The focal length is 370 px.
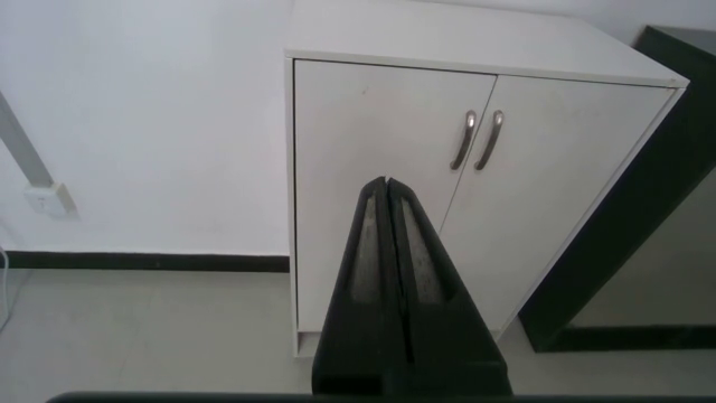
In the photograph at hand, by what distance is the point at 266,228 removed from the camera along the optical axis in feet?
2.984

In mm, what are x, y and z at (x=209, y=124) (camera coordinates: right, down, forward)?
(-289, -155, 711)

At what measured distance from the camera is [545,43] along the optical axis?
484 millimetres

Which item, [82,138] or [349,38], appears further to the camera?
[82,138]

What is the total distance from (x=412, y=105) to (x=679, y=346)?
1.140 metres

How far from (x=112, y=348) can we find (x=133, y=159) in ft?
1.448

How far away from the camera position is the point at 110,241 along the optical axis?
90.8 cm

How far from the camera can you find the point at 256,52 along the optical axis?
625 millimetres

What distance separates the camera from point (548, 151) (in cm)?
48.7

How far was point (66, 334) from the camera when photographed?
845mm

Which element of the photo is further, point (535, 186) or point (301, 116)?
point (535, 186)

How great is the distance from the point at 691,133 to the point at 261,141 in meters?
0.730

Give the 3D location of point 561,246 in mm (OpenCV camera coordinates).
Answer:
(348, 72, 629)

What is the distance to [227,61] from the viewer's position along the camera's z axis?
632mm

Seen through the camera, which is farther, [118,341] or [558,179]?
[118,341]

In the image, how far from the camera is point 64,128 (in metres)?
0.697

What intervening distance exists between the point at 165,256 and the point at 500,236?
81.7cm
